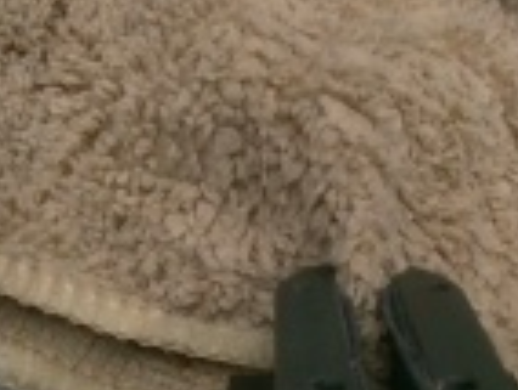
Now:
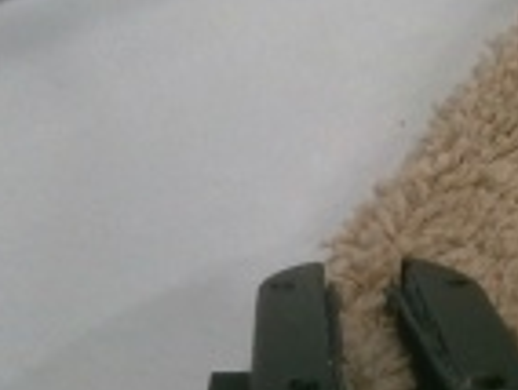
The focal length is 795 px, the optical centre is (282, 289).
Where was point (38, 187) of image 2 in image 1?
out of view
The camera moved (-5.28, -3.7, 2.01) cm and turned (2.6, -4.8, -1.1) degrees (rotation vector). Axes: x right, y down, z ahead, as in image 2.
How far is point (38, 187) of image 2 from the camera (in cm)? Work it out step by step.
Match in image 1: out of view, so can't triangulate
Estimated depth ≈ 12.3 cm
